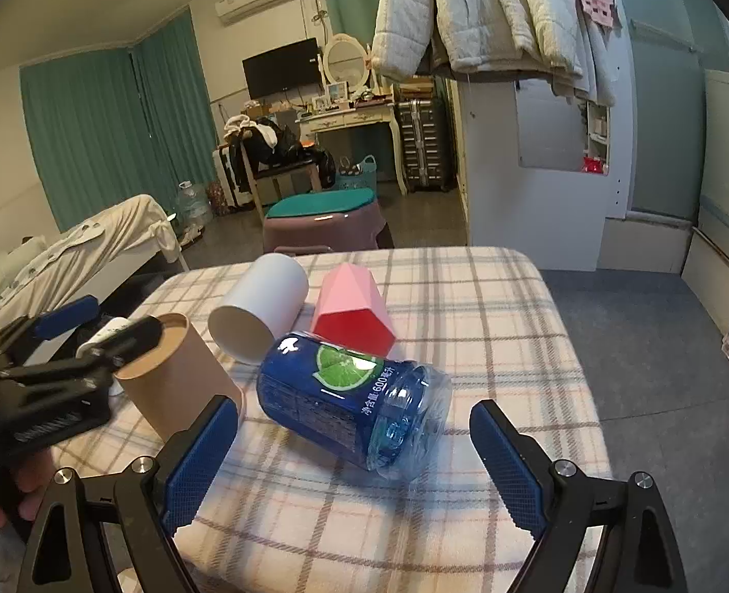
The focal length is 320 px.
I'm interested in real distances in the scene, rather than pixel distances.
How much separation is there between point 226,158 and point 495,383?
2882 mm

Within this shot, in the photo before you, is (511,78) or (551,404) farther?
(511,78)

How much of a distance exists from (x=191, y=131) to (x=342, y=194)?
3062mm

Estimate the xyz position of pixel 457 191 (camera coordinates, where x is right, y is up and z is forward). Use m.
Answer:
(0.700, 0.796, 2.227)

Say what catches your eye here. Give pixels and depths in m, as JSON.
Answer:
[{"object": "lime label", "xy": [355, 402], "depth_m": 0.153}, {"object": "plaid-covered table", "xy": [484, 327], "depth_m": 0.271}]

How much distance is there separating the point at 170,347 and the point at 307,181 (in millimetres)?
2759

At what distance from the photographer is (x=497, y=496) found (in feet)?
0.48

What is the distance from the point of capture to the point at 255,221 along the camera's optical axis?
242.9cm

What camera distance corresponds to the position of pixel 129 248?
1.31 metres

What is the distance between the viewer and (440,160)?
2099mm

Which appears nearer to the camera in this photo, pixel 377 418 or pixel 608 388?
pixel 377 418

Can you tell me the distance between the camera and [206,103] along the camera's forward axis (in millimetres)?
2552

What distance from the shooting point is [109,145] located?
2233 millimetres

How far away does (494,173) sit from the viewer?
1036mm

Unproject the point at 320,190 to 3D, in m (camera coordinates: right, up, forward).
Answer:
(-0.252, 0.614, 1.751)

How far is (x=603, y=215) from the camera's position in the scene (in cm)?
100.0

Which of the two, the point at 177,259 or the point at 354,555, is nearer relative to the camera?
the point at 354,555

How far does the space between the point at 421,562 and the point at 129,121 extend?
161.55 inches
